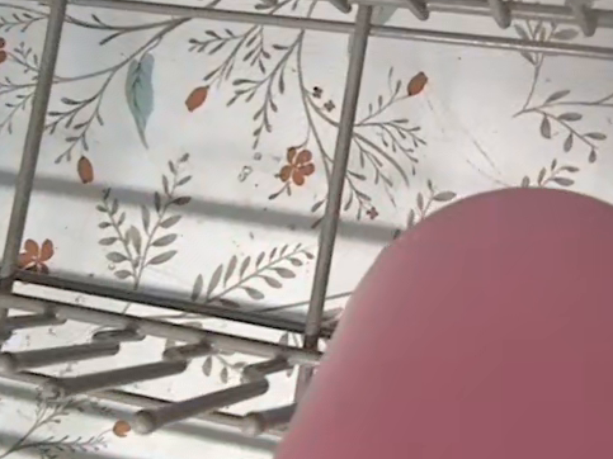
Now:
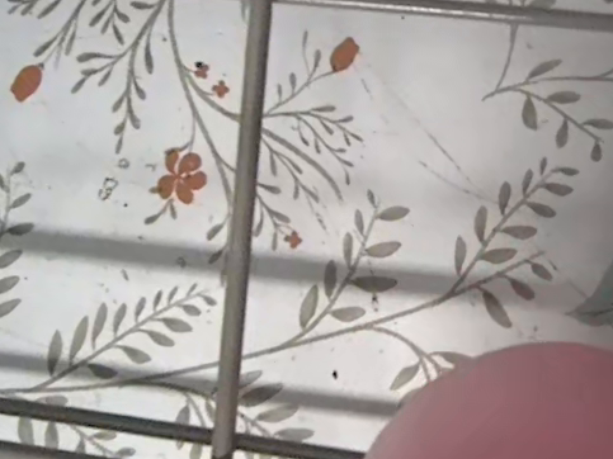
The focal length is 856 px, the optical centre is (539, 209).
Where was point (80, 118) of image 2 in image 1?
[230, 124]
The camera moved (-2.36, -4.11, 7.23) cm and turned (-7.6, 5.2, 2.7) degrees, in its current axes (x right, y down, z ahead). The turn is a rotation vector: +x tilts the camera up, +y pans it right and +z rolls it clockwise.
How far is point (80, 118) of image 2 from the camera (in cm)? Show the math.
In image 1: (230, 124)
Lens distortion: small
Corrected for the turn = (230, 124) rotated by (7.6, -5.2, -2.7) degrees = (124, 19)
Shift in y = 19 − 118 = -99 px
Pixels from centre = 19 − 209 = -190 px
Depth = (focal length × move down − pixels from centre × move ahead) / shift = (856 × (-4.11) − (-190) × 7.23) / (-99) = (-3518.16 − (-1373.7)) / (-99) = -2144.46 / (-99) = 21.7 cm
